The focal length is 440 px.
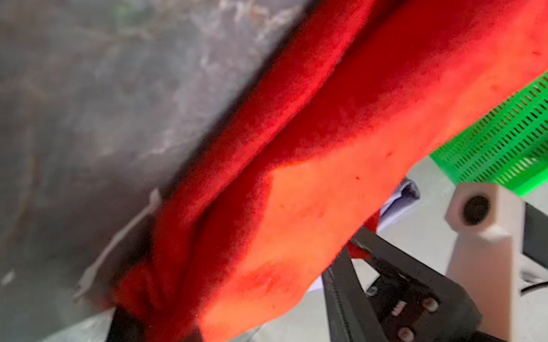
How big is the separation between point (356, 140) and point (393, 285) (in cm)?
21.5

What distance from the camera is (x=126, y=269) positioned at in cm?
8.9

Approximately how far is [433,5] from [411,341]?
222 mm

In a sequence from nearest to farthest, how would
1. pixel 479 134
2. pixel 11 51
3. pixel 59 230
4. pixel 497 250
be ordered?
pixel 11 51 → pixel 59 230 → pixel 497 250 → pixel 479 134

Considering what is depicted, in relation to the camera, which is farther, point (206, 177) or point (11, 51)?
point (206, 177)

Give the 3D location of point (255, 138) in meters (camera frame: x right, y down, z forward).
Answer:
(-0.003, -0.005, 0.067)

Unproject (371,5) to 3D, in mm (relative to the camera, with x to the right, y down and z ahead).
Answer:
(13, -21, 63)

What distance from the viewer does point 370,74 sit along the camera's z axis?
0.068 meters

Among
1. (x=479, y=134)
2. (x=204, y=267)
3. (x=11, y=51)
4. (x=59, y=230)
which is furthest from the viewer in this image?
(x=479, y=134)

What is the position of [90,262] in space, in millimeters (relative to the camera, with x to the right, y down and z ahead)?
(-31, 15, 73)

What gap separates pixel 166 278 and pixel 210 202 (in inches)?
0.63

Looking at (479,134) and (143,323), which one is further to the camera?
(479,134)

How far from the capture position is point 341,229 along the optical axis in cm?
11.7

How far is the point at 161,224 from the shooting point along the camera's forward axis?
0.075m

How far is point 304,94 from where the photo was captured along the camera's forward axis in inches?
2.59

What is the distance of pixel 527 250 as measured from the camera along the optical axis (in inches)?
11.98

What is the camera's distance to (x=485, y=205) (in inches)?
12.32

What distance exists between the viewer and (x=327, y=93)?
0.069 meters

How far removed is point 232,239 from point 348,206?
0.128 feet

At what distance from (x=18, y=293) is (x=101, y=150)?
0.027 m

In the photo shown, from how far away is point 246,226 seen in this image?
7.4 centimetres

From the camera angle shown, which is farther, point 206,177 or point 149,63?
point 206,177
